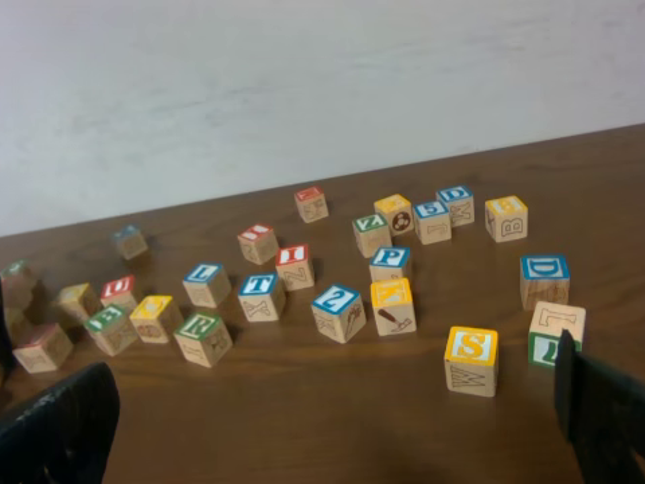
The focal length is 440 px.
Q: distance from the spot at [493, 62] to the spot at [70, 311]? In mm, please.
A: ~557 millimetres
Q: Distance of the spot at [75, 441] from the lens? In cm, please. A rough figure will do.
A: Close to 8 centimetres.
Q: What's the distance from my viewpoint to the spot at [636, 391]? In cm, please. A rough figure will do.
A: The spot at [636, 391] sits about 7 centimetres away.
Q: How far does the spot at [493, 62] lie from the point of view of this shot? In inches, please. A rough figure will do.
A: Roughly 21 inches from the viewpoint.
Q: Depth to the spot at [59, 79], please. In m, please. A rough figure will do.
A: I'd estimate 0.58 metres.
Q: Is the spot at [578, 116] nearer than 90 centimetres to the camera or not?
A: Yes
